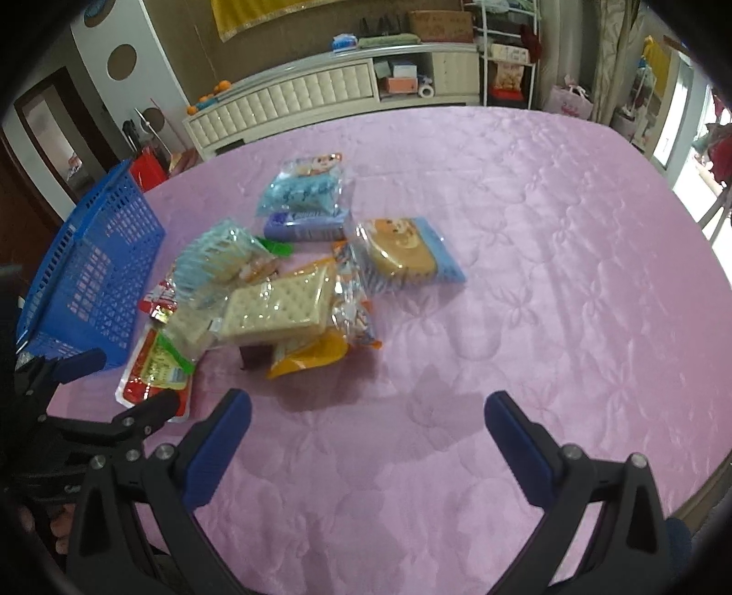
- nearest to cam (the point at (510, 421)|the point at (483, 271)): the point at (510, 421)
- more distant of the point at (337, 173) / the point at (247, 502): the point at (337, 173)
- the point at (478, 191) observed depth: 9.2 inches
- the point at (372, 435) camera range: 5.9 inches
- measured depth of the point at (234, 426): 3.5 inches
